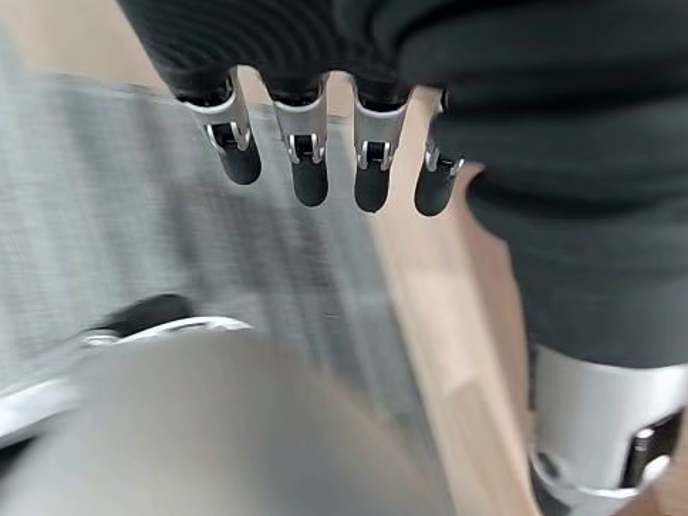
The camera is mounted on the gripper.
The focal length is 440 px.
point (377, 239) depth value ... 70 cm
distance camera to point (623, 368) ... 7 cm
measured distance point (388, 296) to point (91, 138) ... 46 cm
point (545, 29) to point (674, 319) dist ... 4 cm
